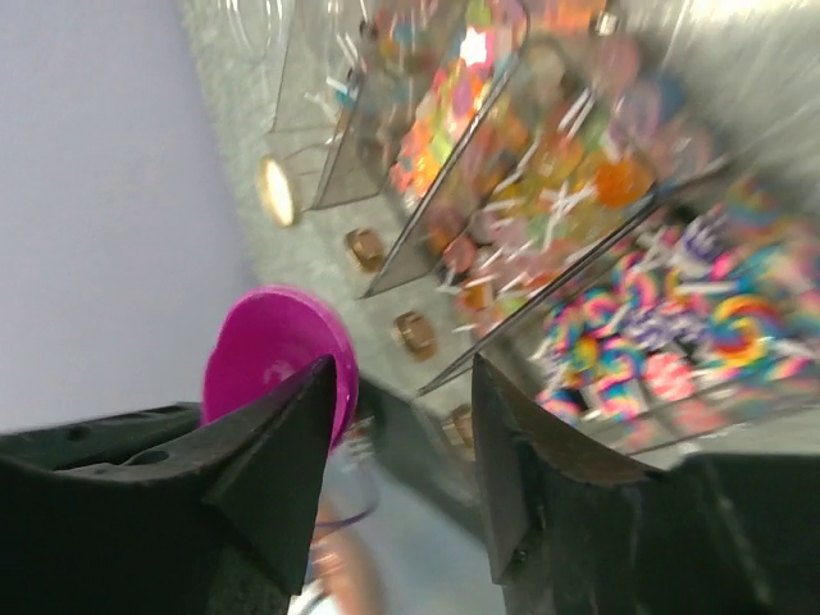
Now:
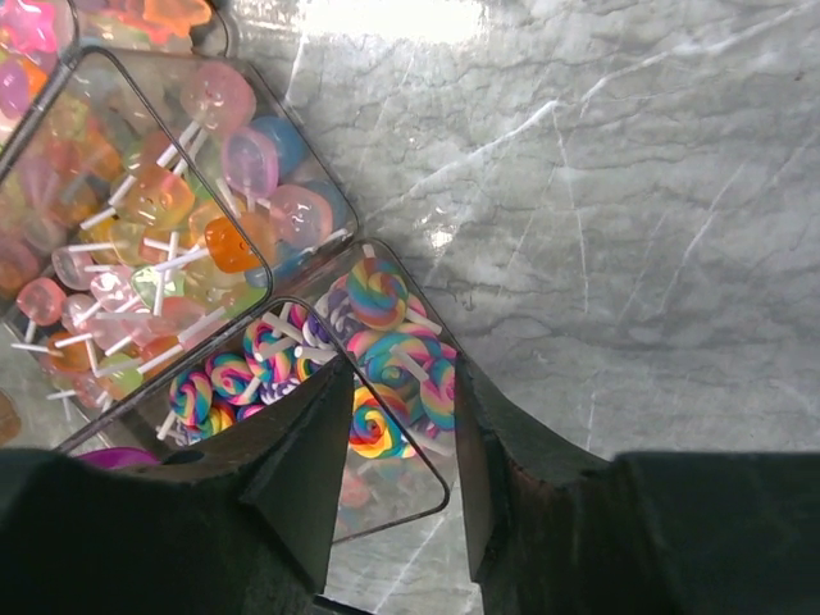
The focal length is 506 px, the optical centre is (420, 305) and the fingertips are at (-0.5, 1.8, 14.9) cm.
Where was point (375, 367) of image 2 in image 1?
[749, 277]
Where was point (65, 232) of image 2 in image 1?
[481, 199]
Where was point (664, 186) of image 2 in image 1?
out of view
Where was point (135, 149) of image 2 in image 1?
[539, 122]
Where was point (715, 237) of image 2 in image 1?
out of view
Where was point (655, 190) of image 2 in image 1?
out of view
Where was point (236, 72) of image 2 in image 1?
[625, 43]
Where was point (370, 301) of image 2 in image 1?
[750, 216]
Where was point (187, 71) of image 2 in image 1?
[586, 50]
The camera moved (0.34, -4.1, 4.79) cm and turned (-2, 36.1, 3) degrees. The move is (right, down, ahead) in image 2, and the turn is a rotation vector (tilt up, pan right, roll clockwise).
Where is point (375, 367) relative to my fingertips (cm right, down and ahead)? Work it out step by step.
Match in image 1: (749, 277)
Lens distortion: small
Corrected for the turn = (749, 277) rotated by (2, -36.1, -3) degrees = (391, 258)
Shift in y = 258 - 367 = -109 px
Pixels from centre = 258 - 305 = -47 px
Depth = (focal length * move down - pixels from centre * move ahead) / shift = (506 * (-4.1) - (-47) * 4.79) / (-109) = (-2074.6 - (-225.13)) / (-109) = -1849.47 / (-109) = 17.0 cm
Right of the camera = (x - centre x) * depth / focal length = (375 - 420) * 17.0 / 506 = -1.5 cm
Down from the camera = (y - centre y) * depth / focal length = (367 - 305) * 17.0 / 506 = 2.1 cm
From the fingertips = (right, down, depth) - fingertips = (-1.5, 2.1, 17.0) - (-0.5, 1.8, 14.9) = (-1.0, 0.3, 2.1) cm
If I closed now, would that point be between the fingertips? maybe
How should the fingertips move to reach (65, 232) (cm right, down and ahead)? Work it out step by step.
Match in image 1: (481, 199)
Lens distortion: too large to triangulate
Estimated depth: about 22.2 cm
Right of the camera: about -15.8 cm
Down from the camera: about -3.2 cm
From the fingertips = (right, down, depth) - fingertips = (-15.8, -3.2, 22.2) - (-0.5, 1.8, 14.9) = (-15.3, -5.0, 7.3) cm
If I closed now, would that point be between the fingertips? no
